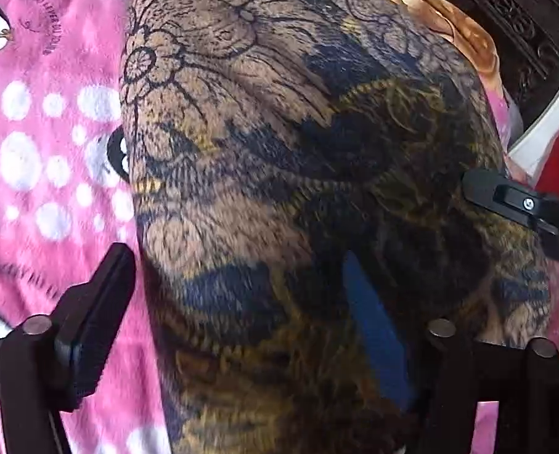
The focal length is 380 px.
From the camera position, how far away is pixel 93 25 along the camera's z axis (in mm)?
154

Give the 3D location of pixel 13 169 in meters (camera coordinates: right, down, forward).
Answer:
(-0.105, -0.019, 0.123)

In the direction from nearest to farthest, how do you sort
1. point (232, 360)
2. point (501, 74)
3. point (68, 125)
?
point (232, 360)
point (68, 125)
point (501, 74)

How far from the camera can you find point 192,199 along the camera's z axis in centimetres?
11.4

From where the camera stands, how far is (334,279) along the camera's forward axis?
123 mm

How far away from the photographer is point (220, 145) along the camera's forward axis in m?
0.119

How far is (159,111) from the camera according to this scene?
121 millimetres

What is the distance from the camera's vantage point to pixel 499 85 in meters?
0.506

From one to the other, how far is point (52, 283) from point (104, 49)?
112 millimetres

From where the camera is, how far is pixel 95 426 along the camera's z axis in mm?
119

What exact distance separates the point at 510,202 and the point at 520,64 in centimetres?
96.3

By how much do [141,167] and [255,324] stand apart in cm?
6.3

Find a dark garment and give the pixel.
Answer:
(304, 153)

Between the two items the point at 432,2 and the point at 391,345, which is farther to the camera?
the point at 432,2

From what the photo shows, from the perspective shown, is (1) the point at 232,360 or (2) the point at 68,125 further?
(2) the point at 68,125

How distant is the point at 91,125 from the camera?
0.139 metres

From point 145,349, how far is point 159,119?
8.8 centimetres

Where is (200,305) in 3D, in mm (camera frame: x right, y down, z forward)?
(-22, 23, 107)
